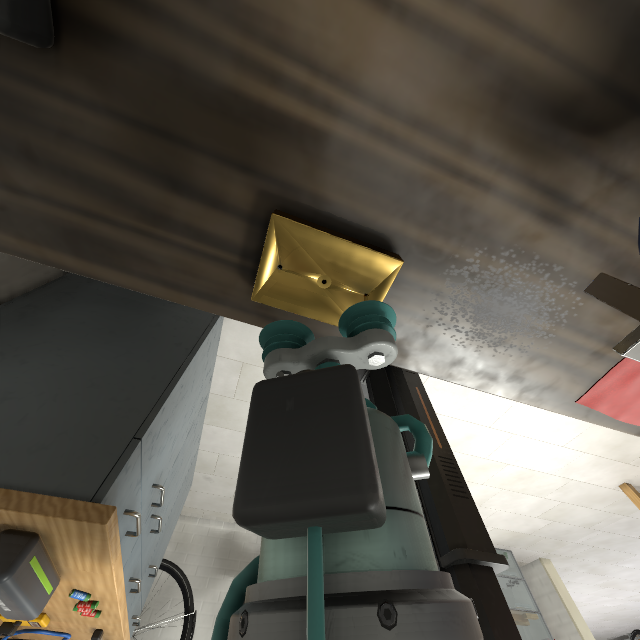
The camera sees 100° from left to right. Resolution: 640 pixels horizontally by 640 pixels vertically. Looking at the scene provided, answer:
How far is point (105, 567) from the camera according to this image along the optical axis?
1.893 feet

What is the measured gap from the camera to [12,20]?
0.123m

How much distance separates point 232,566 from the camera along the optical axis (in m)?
2.235

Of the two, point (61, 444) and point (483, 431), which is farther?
point (483, 431)

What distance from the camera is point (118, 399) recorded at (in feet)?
2.170

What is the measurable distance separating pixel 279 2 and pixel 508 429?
219.7cm

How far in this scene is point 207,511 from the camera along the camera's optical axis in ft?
7.735

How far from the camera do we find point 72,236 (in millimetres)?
203

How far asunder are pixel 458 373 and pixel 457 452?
1.989 metres

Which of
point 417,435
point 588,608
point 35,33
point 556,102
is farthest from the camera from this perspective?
point 588,608

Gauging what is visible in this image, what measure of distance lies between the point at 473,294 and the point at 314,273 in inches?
5.39

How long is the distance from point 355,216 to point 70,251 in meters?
0.223

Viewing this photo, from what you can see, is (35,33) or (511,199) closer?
(35,33)

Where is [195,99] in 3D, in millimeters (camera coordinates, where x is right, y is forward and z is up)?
(-75, 159, 132)

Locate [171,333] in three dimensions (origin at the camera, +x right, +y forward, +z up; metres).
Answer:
(-0.504, 0.903, -0.046)

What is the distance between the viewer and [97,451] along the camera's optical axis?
0.559 metres

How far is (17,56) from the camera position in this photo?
0.493ft

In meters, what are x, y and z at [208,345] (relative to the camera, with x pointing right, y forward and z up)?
(-0.429, 1.024, -0.098)

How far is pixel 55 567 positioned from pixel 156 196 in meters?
0.870

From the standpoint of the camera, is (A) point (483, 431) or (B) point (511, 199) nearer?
(B) point (511, 199)

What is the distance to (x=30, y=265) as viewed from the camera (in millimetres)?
834

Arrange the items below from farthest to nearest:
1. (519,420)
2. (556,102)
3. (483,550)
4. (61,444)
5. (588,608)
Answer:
(588,608), (519,420), (61,444), (483,550), (556,102)

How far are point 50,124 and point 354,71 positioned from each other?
19.0 centimetres
